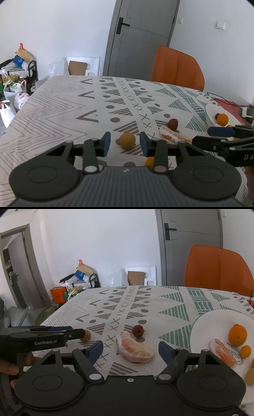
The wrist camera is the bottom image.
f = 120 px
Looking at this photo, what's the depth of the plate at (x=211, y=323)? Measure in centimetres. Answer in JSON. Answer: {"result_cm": 19.5}
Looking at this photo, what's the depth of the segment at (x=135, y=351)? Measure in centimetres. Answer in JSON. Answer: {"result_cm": 19.0}
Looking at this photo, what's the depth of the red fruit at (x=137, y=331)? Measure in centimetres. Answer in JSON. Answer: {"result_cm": 23.1}
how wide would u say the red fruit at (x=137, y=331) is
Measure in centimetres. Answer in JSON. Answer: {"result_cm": 2.5}
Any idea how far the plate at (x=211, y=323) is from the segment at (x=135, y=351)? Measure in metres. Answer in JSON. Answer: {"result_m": 0.158}
